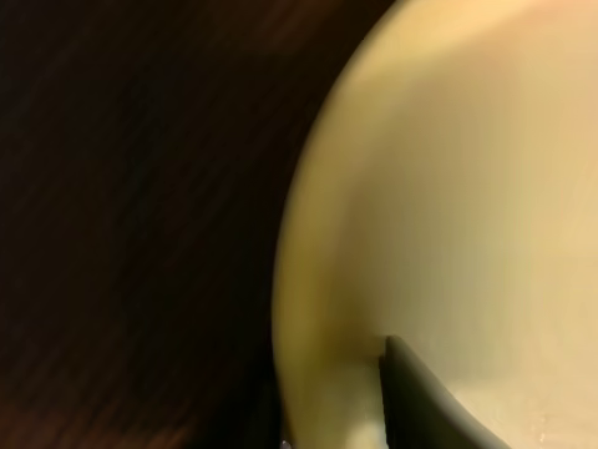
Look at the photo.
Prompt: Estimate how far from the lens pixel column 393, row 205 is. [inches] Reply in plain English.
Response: Along the camera's viewing axis, pixel column 393, row 205 is 3.7 in out.

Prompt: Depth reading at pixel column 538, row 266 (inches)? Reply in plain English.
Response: The range from the camera to pixel column 538, row 266 is 3.8 in.

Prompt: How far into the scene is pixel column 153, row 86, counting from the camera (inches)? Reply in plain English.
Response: Pixel column 153, row 86 sits 3.9 in from the camera.

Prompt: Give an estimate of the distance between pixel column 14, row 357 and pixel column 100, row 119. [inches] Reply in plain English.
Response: The segment joining pixel column 14, row 357 and pixel column 100, row 119 has a length of 2.4 in.

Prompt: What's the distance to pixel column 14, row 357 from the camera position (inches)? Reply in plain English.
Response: The scene depth at pixel column 14, row 357 is 4.0 in.

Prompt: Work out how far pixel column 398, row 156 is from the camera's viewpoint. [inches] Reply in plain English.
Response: The z-distance from the camera to pixel column 398, row 156 is 3.7 in.

